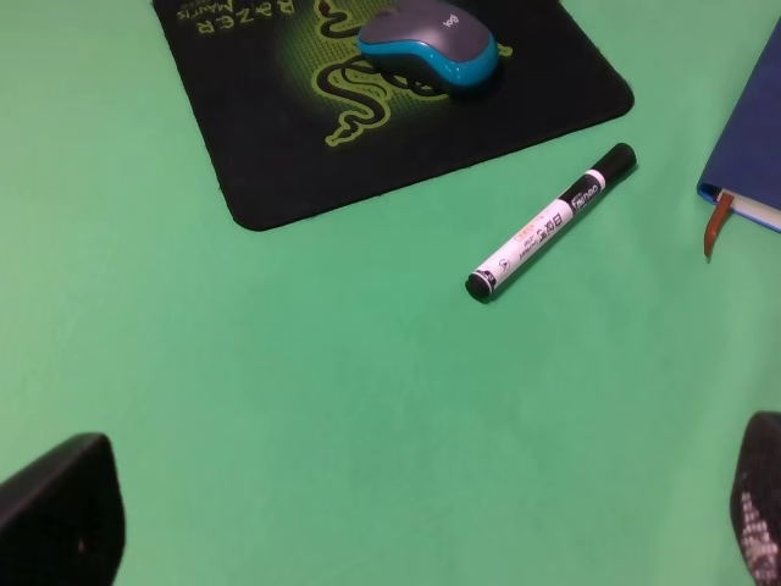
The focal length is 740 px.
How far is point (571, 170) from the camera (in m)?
0.469
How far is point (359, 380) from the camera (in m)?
0.390
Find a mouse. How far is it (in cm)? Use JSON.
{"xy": [432, 43], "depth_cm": 48.0}
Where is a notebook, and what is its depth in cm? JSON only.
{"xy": [741, 171], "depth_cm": 45.0}
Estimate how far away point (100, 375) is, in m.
0.390
